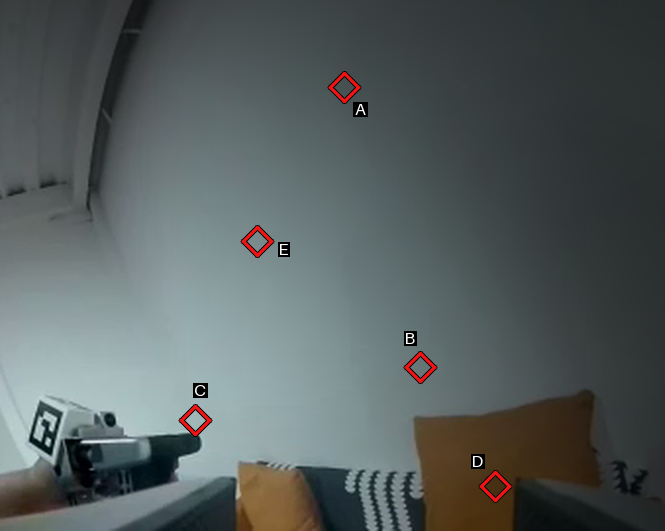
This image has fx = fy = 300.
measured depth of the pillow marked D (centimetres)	36.0
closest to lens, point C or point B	point B
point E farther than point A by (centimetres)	25.8
